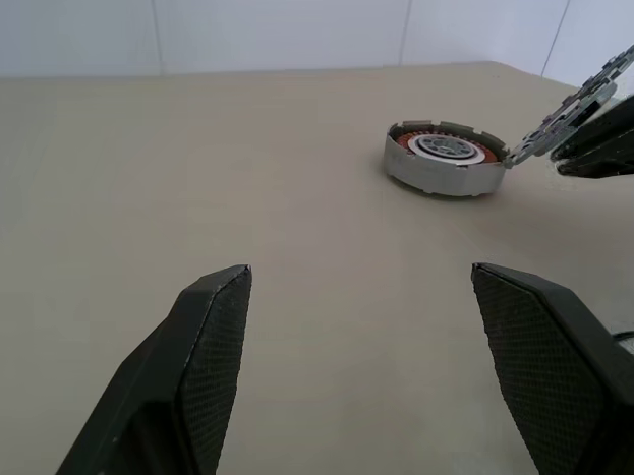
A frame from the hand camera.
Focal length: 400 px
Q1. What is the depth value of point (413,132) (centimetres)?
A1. Somewhere near 36.5cm.

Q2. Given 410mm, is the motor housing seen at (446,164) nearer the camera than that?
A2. Yes.

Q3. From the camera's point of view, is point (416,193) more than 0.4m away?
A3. No.

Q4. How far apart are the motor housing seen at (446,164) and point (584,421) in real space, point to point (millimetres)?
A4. Approximately 258mm.

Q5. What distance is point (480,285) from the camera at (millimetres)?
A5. About 98mm.

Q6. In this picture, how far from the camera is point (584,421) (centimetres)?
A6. It's 6.0cm away.

